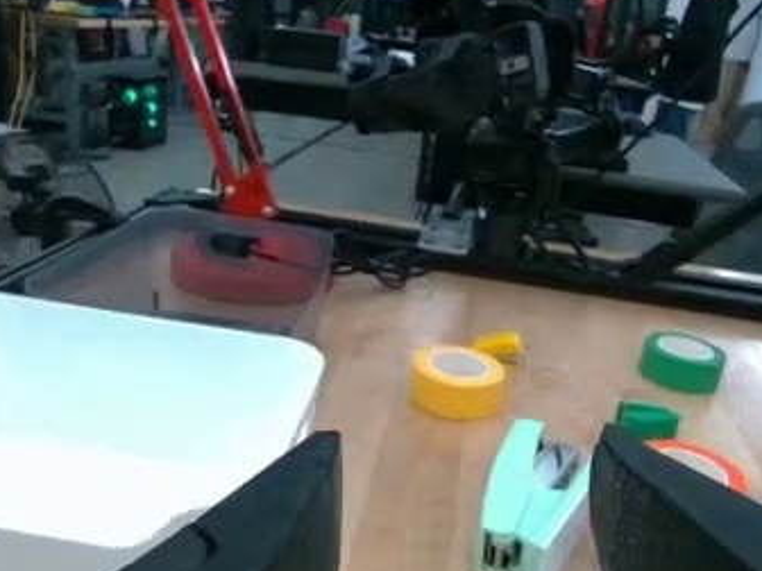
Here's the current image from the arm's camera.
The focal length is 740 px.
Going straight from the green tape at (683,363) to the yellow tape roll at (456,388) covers 19 cm.
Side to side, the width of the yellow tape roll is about 6 cm.
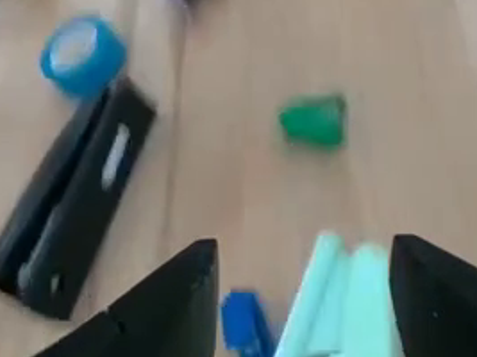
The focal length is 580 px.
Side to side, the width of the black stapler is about 6 cm.
